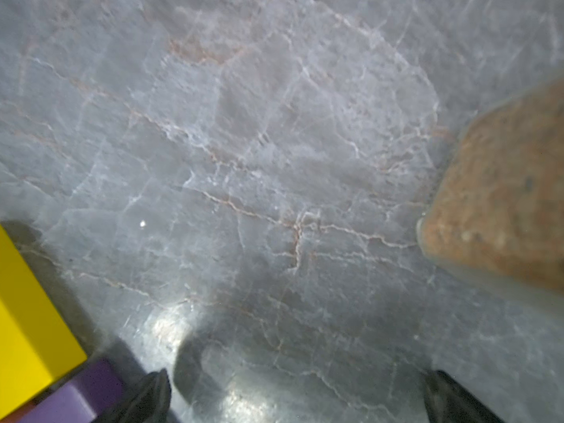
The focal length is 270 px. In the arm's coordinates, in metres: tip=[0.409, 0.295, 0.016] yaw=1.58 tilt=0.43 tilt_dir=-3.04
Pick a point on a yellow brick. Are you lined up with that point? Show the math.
Yellow brick: at (0, 335)
Where the gripper would land: (299, 378)
Error right in the picture: about -0.099 m
Error up in the picture: about 0.018 m
Picture right, in the arm's axes = (cos(yaw), sin(yaw)) = (cos(1.58), sin(1.58)) = (-0.009, 1.000)
Picture up, in the arm's axes = (-sin(yaw), cos(yaw)) = (-1.000, -0.009)
Move = error right * picture right + error up * picture up = -0.099 * (-0.009, 1.000) + 0.018 * (-1.000, -0.009) = (-0.017, -0.099) m
Goal = tip + move = (0.409, 0.295) + (-0.017, -0.099) = (0.392, 0.196) m
Length of the move = sqrt((-0.017)^2 + (-0.099)^2) = 0.100 m
Lined up (within 0.02 m)? 0.100 >= 0.02, so no
